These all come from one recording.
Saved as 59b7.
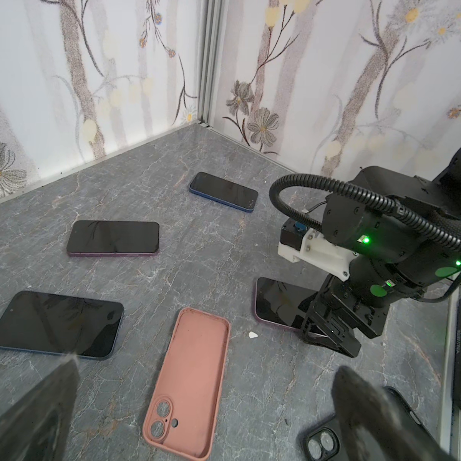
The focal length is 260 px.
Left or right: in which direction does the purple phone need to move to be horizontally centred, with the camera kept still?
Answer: right
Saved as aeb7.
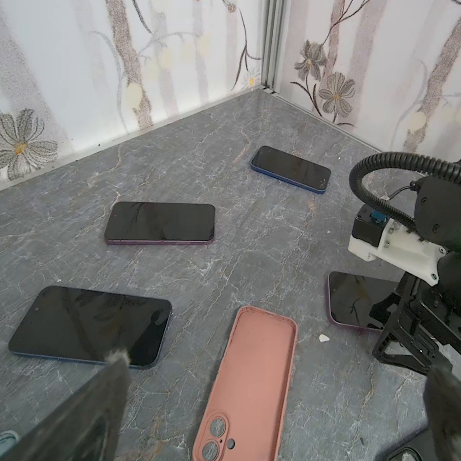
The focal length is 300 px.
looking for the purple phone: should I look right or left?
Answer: left
